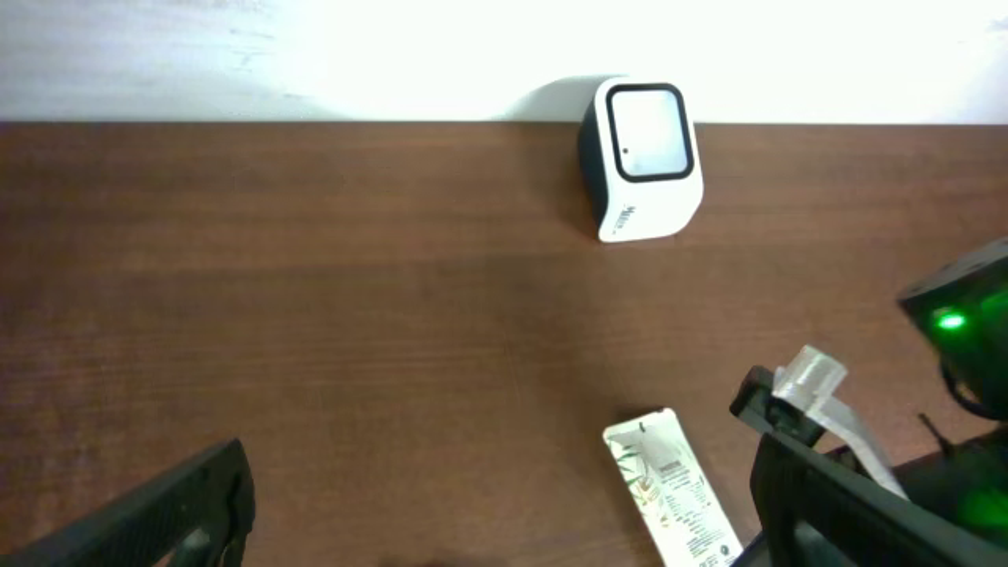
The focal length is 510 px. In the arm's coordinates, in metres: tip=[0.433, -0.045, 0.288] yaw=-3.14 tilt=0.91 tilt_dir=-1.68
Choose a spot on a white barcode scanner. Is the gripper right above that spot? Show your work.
White barcode scanner: at (635, 136)
Going straight down, the gripper lands at: (443, 514)
Error right in the image: about 0.144 m
Error up in the image: about 0.301 m
Image right, in the arm's axes = (cos(yaw), sin(yaw)) = (cos(-3.14), sin(-3.14)) = (-1.000, -0.002)
Image up, in the arm's axes = (-sin(yaw), cos(yaw)) = (0.002, -1.000)
Move = error right * image right + error up * image up = 0.144 * (-1.000, -0.002) + 0.301 * (0.002, -1.000) = (-0.143, -0.301) m
Goal = tip + move = (0.433, -0.045) + (-0.143, -0.301) = (0.290, -0.346) m
Distance to move = sqrt((-0.143)^2 + (-0.301)^2) = 0.333 m
Lined up (within 0.02 m)? 0.333 >= 0.02, so no
